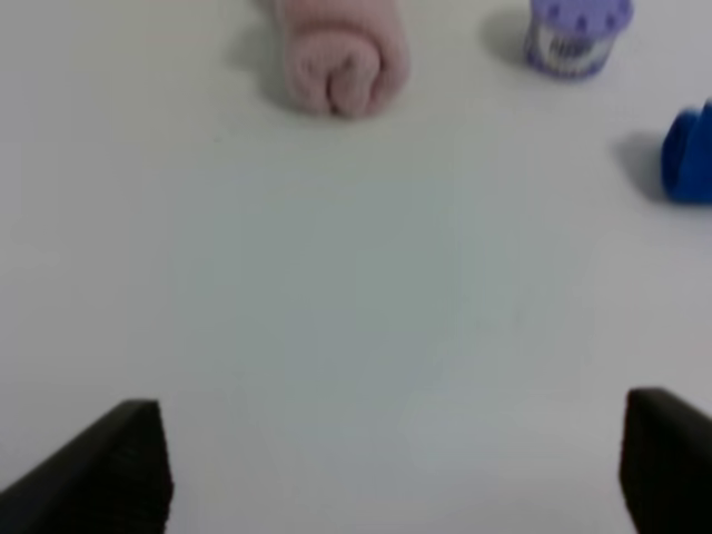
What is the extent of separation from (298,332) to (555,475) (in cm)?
15.9

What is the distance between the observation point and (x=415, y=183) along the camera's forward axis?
1.522ft

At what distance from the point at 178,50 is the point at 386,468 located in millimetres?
364

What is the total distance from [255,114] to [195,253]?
5.12 inches

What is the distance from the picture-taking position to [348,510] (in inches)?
13.20

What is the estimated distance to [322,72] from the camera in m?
0.458

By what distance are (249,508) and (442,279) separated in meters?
0.175

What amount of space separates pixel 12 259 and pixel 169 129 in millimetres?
138

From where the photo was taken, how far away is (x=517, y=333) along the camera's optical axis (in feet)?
1.307

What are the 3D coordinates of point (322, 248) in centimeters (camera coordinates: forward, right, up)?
(42.7, -2.5, 1.4)

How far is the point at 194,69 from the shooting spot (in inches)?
20.42

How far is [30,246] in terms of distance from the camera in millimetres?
417

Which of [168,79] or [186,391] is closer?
[186,391]

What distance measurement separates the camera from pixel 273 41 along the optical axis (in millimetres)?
543

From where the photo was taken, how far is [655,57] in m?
0.552

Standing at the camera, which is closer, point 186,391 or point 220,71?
point 186,391

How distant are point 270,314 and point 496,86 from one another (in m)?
0.264

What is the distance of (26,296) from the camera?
396 millimetres

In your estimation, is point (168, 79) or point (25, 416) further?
point (168, 79)

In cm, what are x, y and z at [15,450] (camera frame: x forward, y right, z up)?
(34.4, -17.5, -9.0)

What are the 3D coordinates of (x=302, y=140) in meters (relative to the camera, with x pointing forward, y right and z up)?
(0.482, -0.043, 0.093)
